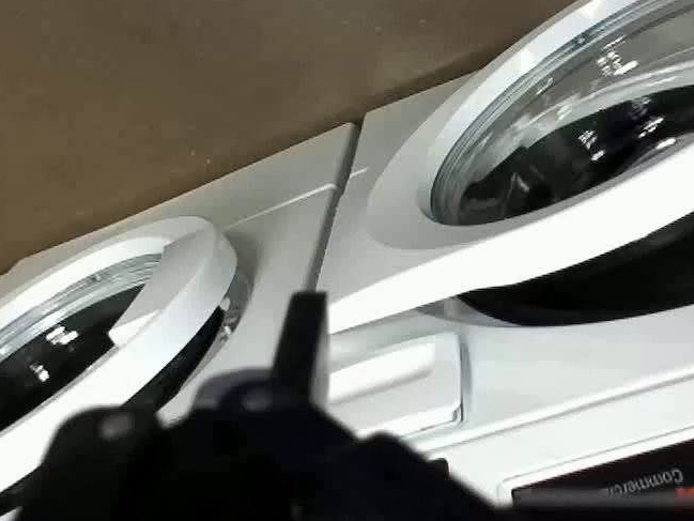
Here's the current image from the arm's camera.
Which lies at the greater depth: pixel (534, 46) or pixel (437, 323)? Pixel (534, 46)
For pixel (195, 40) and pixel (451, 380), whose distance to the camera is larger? Pixel (195, 40)
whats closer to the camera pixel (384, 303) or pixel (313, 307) Pixel (313, 307)
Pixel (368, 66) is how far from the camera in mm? About 1280 mm
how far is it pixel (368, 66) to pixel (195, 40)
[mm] About 285 mm
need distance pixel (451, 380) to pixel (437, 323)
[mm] About 96 mm
